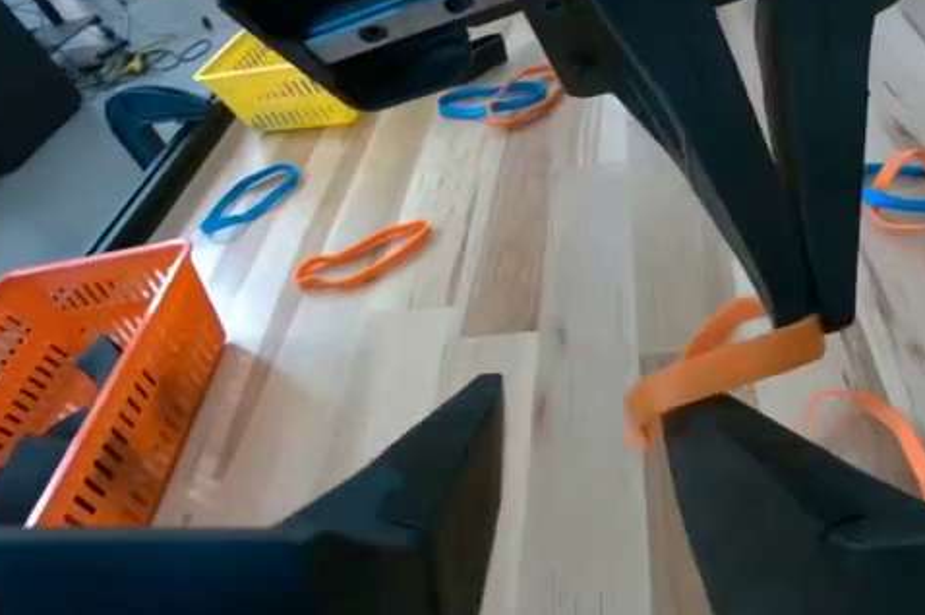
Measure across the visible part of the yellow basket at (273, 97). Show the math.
Actual size: about 9.5 cm
Opposite edges: (215, 54), (314, 126)
Apparent size = sqrt((314 - 215)^2 + (126 - 54)^2) = 122 px
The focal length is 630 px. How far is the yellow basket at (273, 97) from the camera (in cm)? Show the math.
Depth = focal length * actual size / apparent size = 630 * 9.5 / 122 = 49.1 cm
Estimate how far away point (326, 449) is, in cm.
26.6
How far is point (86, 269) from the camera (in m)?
0.306
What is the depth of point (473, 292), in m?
0.309
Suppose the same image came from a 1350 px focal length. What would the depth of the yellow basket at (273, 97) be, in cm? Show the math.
Depth = focal length * actual size / apparent size = 1350 * 9.5 / 122 = 105.1 cm
